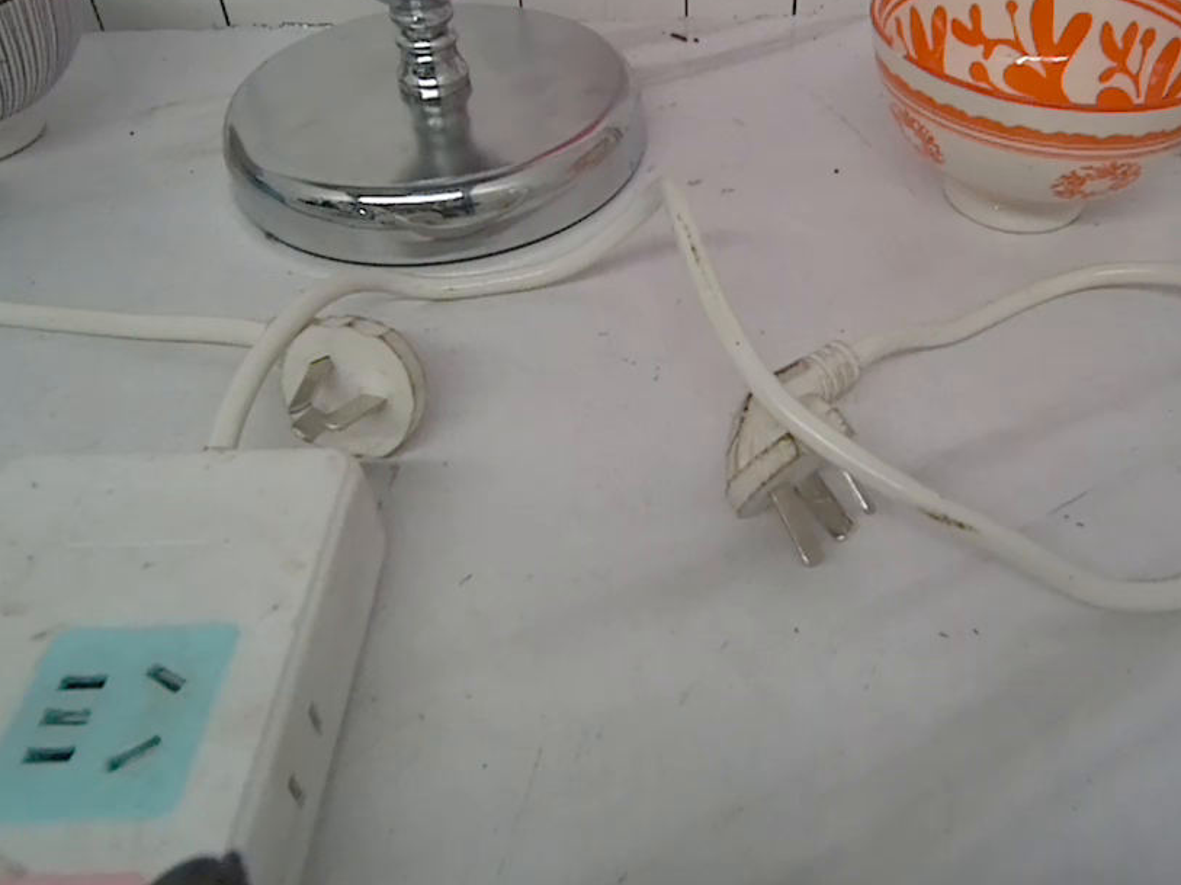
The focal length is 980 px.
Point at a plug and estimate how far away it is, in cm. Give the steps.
Position in the image: (355, 384)
Edge pixels: (282, 364), (423, 406)
Apparent size = √((423 - 282)² + (406 - 364)²) = 147 px
Physical size ≈ 3.7 cm
Depth = focal length · physical size / apparent size = 980 · 3.7 / 147 = 24.7 cm
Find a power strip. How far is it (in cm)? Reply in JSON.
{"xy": [83, 722], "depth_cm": 17.2}
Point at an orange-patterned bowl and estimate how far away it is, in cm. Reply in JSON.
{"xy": [1062, 69], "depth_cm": 34.3}
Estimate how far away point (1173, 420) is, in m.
0.269
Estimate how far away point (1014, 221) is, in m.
0.328
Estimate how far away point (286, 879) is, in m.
0.167
